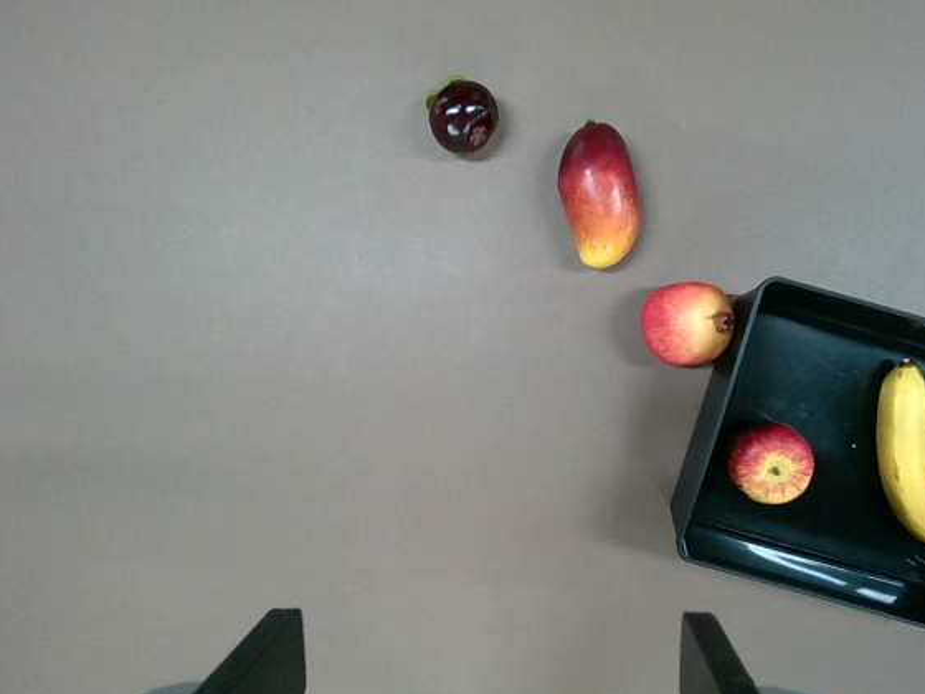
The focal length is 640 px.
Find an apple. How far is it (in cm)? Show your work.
Position in the image: (686, 318)
Edges: (641, 323), (734, 323)
Apparent span = 734 - 641 = 93 px
Physical span ≈ 7.7 cm
Distance from the camera = focal length * physical span / apparent span = 640 * 7.7 / 93 = 53.0 cm
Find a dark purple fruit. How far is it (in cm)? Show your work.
Position in the image: (463, 108)
Edges: (436, 140), (489, 91)
Apparent span = sqrt((489 - 436)^2 + (140 - 91)^2) = 72 px
Physical span ≈ 6.2 cm
Distance from the camera = focal length * physical span / apparent span = 640 * 6.2 / 72 = 55.1 cm
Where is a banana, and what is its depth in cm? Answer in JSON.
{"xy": [910, 491], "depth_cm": 58.1}
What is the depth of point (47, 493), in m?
0.665
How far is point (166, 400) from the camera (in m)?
0.643
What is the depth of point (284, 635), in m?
0.139
